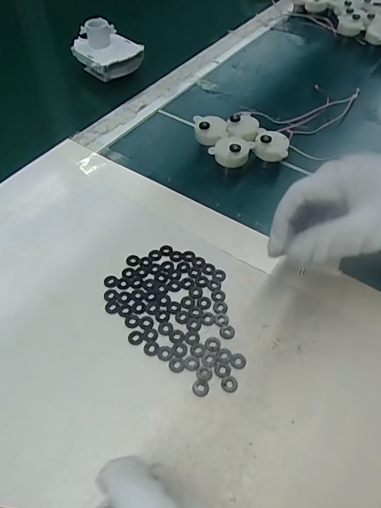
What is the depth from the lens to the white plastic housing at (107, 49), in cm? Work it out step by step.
Opposite edges: (80, 26), (139, 66)
Actual size across the line of sight: about 8.9 cm
Size in the image = sqrt((139 - 80)^2 + (66 - 26)^2) = 71 px
Focal length: about 390 px
Depth = focal length * actual size / size in the image = 390 * 8.9 / 71 = 48.9 cm
